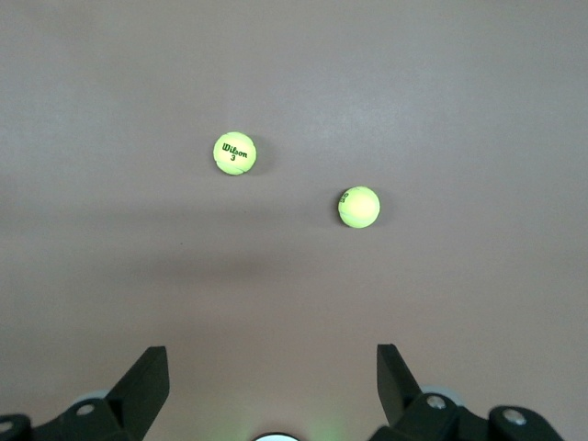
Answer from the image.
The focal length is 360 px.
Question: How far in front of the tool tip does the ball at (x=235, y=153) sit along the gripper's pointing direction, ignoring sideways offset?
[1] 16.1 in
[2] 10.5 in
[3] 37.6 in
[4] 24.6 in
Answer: 1

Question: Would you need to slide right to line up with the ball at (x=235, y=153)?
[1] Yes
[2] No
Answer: 2

